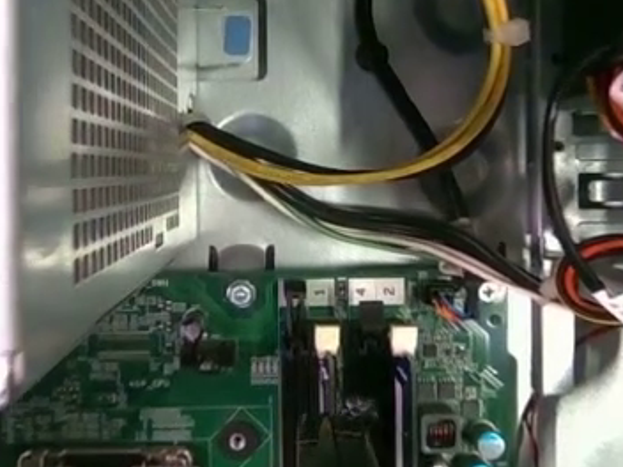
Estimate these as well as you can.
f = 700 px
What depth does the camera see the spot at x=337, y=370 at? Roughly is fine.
Approximately 21 centimeters.
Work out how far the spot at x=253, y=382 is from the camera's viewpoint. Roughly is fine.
I'd estimate 21 centimeters.
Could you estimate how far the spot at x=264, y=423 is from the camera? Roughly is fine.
Estimated at 21 centimeters.
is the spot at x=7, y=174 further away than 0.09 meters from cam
no
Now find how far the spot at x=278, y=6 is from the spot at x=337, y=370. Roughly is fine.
Close to 11 centimeters.
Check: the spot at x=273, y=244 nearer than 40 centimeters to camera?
yes
